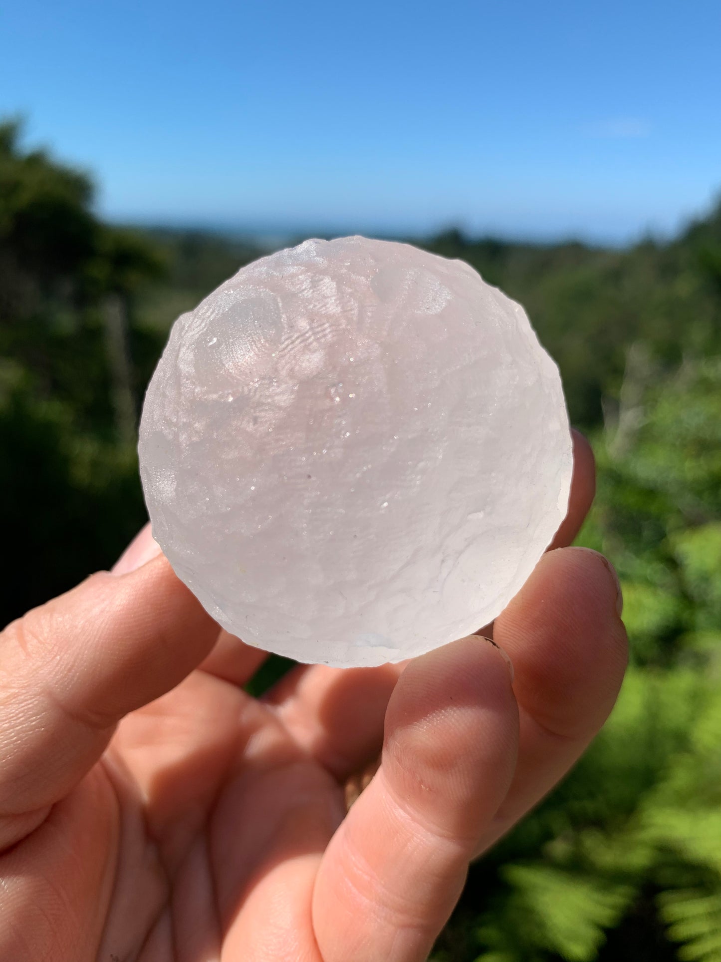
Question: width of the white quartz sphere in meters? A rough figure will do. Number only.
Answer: 0.06

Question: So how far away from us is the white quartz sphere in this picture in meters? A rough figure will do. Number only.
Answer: 0.10

